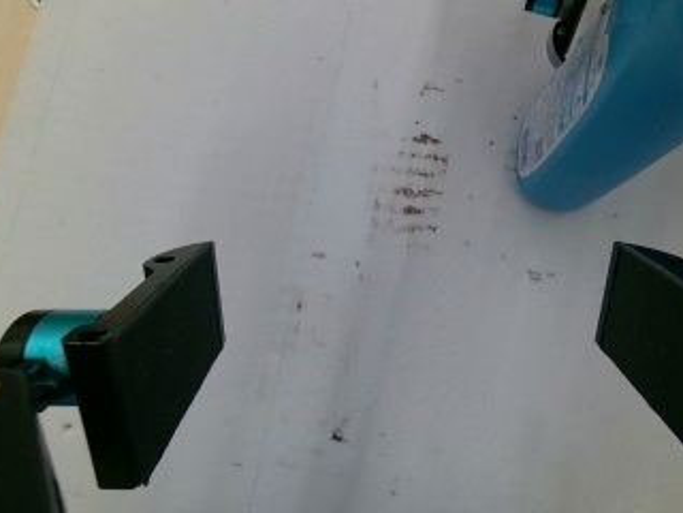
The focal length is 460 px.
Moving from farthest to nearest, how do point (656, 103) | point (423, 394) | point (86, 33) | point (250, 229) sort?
point (86, 33)
point (250, 229)
point (423, 394)
point (656, 103)

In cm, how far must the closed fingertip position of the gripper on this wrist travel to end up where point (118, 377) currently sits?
6.6

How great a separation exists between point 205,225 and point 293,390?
11.0cm

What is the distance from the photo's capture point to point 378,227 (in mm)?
274

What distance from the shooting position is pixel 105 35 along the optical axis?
30.7 centimetres

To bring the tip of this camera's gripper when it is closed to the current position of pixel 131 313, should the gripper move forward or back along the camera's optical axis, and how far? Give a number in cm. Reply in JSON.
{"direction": "back", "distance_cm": 3.8}

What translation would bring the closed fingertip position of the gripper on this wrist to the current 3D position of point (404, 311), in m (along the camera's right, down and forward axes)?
(0.020, 0.024, 0.153)

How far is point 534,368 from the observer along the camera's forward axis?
0.25 metres

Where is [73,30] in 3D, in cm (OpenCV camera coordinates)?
(-17.3, -14.6, 30.9)

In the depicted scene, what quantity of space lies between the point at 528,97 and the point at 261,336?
8.47 inches

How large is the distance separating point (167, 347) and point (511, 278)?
22.1cm

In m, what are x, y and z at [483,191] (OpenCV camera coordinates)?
(0.085, -0.039, 0.271)

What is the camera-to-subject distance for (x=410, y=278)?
268 millimetres

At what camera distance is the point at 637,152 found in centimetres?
17.8

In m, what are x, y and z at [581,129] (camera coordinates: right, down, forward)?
(0.099, -0.052, 0.185)

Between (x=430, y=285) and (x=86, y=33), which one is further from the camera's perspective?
(x=86, y=33)

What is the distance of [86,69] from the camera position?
305 millimetres

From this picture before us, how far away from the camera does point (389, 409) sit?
0.26 metres

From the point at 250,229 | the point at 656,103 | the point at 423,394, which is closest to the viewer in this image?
the point at 656,103

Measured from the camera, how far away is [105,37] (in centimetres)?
30.7

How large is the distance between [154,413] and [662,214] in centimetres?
28.9

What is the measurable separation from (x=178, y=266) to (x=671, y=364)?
94mm

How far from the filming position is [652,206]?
0.26 metres

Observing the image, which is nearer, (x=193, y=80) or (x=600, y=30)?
(x=600, y=30)

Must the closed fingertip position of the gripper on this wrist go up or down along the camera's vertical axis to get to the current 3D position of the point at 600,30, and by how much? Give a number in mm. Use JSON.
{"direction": "up", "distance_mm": 93}

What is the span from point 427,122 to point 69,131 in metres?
0.22
